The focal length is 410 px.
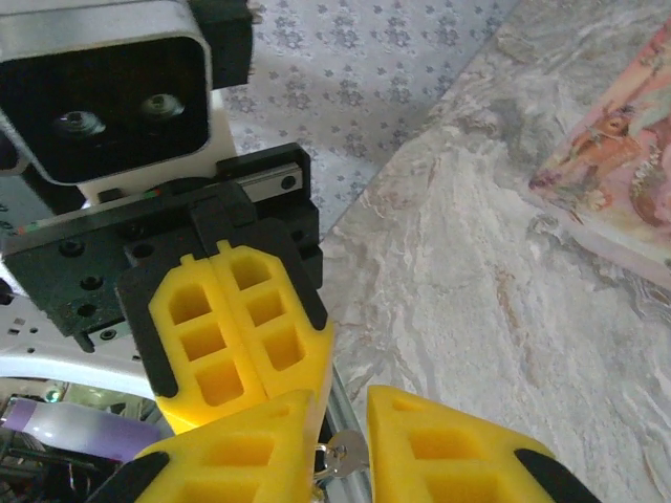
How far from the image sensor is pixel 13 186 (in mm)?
181

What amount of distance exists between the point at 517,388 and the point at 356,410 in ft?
0.597

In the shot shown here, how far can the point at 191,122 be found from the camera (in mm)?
105

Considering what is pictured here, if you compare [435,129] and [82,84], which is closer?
[82,84]

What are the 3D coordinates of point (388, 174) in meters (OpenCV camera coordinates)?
(0.080, -0.120, 0.633)

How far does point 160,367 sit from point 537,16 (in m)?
0.648

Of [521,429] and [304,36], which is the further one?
[304,36]

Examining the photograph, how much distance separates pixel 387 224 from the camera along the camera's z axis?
572 millimetres

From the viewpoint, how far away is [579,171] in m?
0.283

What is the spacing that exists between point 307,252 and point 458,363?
26.1cm

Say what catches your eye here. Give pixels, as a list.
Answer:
- key (342, 457)

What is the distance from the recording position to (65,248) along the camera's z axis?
12.1 cm

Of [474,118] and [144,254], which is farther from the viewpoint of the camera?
[474,118]

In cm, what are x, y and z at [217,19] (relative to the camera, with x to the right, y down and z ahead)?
(-2.7, -5.2, 9.1)

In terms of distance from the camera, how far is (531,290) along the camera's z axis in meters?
0.362

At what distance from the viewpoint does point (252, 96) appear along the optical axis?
61.6 cm

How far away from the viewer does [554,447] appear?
0.290m

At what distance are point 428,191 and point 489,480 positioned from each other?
0.506 meters
